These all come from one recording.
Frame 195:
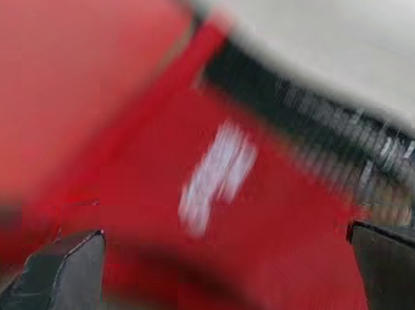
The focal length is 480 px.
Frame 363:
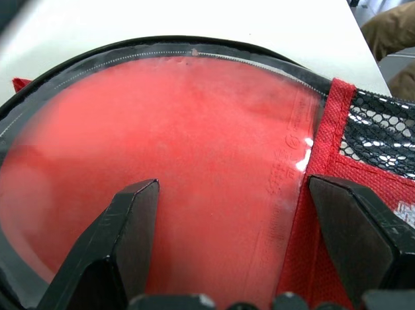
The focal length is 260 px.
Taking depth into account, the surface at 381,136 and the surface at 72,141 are 14.1 cm apart.
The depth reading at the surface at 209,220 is 10.4 cm.
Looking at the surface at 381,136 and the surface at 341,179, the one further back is the surface at 381,136.
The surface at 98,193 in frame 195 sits 14.6 cm from the camera.
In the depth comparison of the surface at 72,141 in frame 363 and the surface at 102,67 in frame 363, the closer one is the surface at 72,141 in frame 363.
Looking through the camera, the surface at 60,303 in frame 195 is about 7.0 cm away.
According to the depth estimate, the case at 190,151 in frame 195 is 17.4 cm from the camera.
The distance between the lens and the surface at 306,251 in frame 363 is 9.4 cm.
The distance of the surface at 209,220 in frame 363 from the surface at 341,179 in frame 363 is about 5.1 cm.
